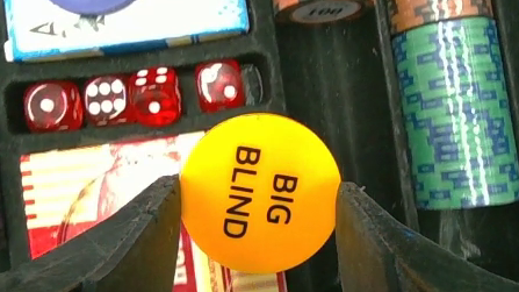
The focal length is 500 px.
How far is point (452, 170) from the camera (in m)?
0.181
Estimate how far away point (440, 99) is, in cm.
18.3
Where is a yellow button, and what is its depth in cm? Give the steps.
Pixel: (261, 179)
Edges: (260, 113), (260, 272)
Size in the image = 272 − 113 = 159 px
True size ≈ 4.8 cm
Depth = focal length × true size ÷ size in the image = 500 × 4.8 ÷ 159 = 15.1 cm
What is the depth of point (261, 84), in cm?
20.1
